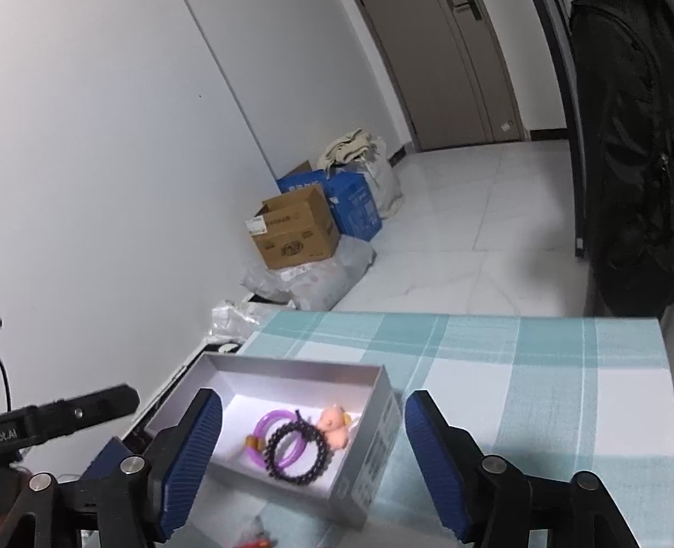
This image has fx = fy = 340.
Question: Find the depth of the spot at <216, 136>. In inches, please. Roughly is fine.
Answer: 45 in

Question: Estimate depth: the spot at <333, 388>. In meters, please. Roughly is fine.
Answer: 0.25 m

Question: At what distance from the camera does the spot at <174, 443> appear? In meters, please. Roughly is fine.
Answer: 0.07 m

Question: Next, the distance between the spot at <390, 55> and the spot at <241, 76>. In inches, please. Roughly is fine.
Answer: 53 in

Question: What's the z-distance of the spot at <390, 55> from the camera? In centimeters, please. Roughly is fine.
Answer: 205 cm

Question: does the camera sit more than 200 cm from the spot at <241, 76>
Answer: No

